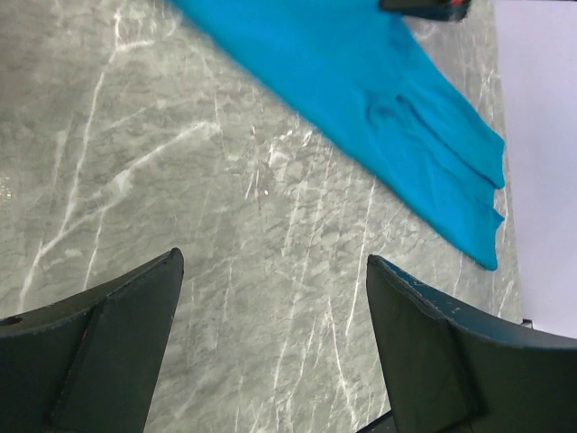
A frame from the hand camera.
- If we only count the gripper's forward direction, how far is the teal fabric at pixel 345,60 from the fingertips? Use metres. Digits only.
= 0.297
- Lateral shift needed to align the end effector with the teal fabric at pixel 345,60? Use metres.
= 0.066 to the right
